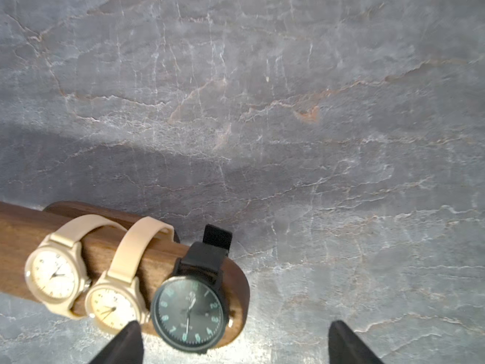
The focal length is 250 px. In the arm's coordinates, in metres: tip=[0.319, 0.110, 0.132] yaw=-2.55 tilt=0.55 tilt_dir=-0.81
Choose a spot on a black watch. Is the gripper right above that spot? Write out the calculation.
Black watch: pixel (190, 314)
Where the gripper would land: (241, 305)
Error right in the picture ≈ -0.026 m
Error up in the picture ≈ -0.003 m
Picture right, in the arm's axes = (cos(yaw), sin(yaw)) = (cos(-2.55), sin(-2.55)) = (-0.830, -0.558)
Picture up, in the arm's axes = (-sin(yaw), cos(yaw)) = (0.558, -0.830)
Move = error right · picture right + error up · picture up = -0.026 · (-0.830, -0.558) + (-0.003) · (0.558, -0.830) = (0.020, 0.017) m
Target = tip + move = (0.319, 0.110) + (0.020, 0.017) = (0.339, 0.127) m
Length of the move = √(0.020² + 0.017²) = 0.026 m
Lined up (within 0.02 m)? 0.026 ≥ 0.02, so no
